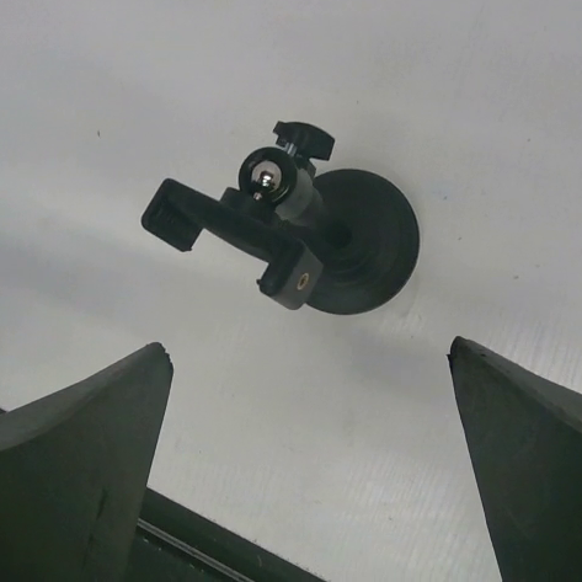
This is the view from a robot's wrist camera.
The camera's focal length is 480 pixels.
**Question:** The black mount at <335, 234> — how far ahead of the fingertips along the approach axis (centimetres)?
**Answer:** 15.6 cm

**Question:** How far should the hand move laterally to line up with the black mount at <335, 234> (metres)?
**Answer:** 0.016 m right

